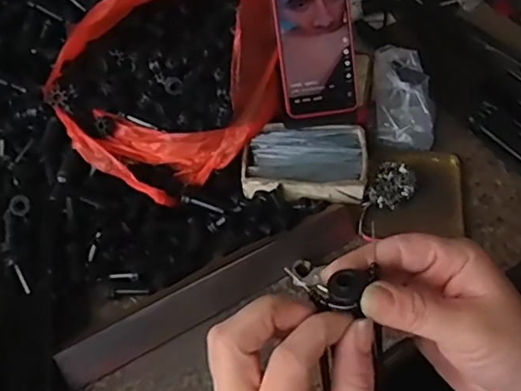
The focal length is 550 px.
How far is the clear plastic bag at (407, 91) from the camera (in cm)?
62.3
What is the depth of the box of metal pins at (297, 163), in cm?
58.3
